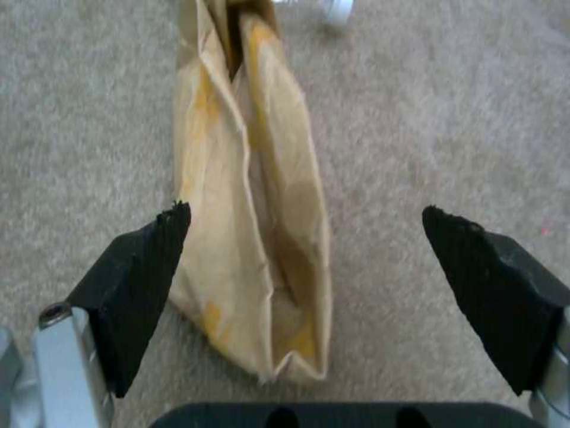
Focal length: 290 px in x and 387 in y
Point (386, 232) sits 20.6 centimetres from the camera.
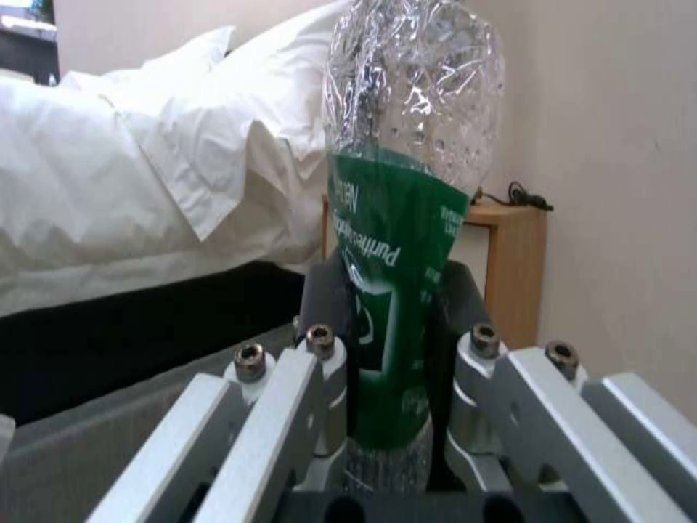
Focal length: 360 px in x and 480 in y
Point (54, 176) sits 47.7 centimetres from the camera.
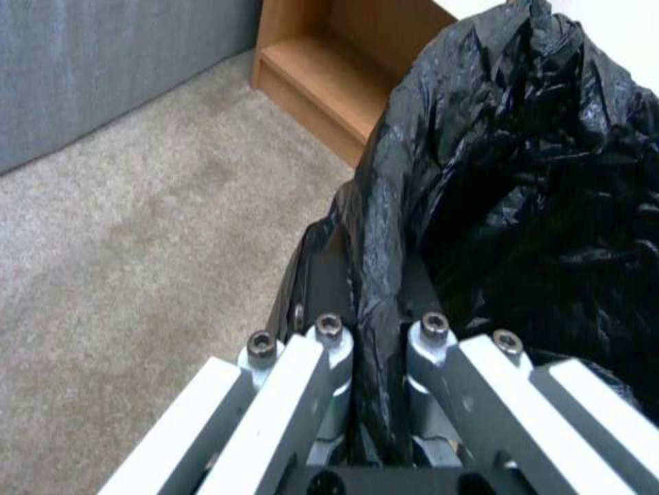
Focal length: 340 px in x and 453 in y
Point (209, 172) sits 54.4 centimetres from the camera.
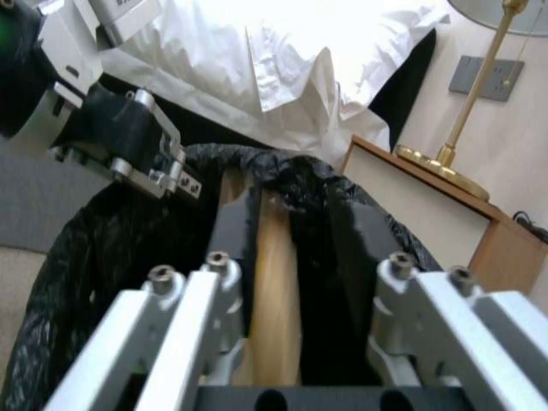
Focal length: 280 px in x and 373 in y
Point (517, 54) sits 79.1 centimetres from the camera.
